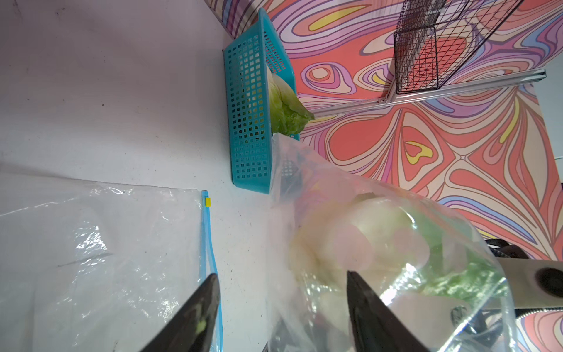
Prompt: Work out how far the gripper fingertips are from the teal basket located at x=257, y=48.
Response: Approximately 39.2 cm.

